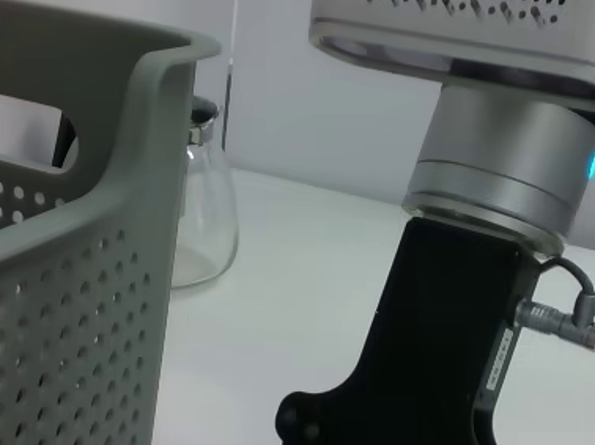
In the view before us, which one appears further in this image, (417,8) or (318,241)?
(318,241)

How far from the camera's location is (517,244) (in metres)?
0.27

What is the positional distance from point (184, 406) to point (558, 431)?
0.630ft

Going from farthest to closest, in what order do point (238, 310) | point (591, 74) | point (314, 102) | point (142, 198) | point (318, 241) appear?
1. point (314, 102)
2. point (318, 241)
3. point (238, 310)
4. point (142, 198)
5. point (591, 74)

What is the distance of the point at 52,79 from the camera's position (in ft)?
1.21

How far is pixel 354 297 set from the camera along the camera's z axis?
0.64 meters

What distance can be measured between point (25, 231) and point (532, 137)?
138 millimetres

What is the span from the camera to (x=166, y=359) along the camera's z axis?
51.8 centimetres

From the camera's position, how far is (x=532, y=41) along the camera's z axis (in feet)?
0.80

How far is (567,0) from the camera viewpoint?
23.9 cm

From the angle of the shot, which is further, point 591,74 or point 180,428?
point 180,428

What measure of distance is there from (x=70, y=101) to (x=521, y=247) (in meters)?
0.19

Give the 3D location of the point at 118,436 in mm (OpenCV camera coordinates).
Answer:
(-60, 72, 320)

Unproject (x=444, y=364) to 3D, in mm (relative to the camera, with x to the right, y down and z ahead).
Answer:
(42, 41, 272)

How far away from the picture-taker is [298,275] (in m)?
0.67

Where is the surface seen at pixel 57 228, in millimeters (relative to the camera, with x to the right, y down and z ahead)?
(-60, 2, 241)

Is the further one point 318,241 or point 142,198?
point 318,241

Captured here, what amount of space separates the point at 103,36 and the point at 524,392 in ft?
1.02

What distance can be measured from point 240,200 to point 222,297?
8.87 inches

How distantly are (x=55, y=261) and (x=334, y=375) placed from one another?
29.1 centimetres

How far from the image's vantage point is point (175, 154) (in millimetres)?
312

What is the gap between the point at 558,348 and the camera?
0.60 metres

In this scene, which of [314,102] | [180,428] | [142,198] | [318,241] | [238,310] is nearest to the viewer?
[142,198]
